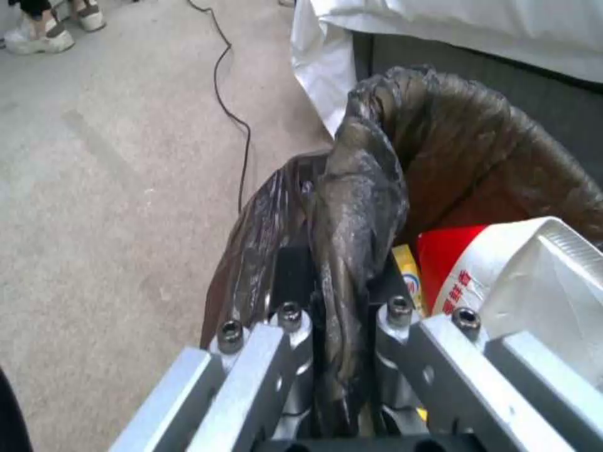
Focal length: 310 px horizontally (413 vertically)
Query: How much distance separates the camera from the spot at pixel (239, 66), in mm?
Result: In this image, the depth of the spot at pixel (239, 66) is roughly 1148 mm.
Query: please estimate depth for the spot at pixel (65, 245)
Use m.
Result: The range from the camera to the spot at pixel (65, 245) is 0.703 m.
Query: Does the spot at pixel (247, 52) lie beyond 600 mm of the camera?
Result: yes
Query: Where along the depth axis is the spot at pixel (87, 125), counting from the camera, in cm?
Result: The camera sees the spot at pixel (87, 125) at a depth of 97.1 cm.
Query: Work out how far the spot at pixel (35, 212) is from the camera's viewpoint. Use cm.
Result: The spot at pixel (35, 212) is at a depth of 76.4 cm.
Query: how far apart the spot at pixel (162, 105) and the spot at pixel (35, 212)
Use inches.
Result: The estimated distance from the spot at pixel (35, 212) to the spot at pixel (162, 105) is 17.0 in.
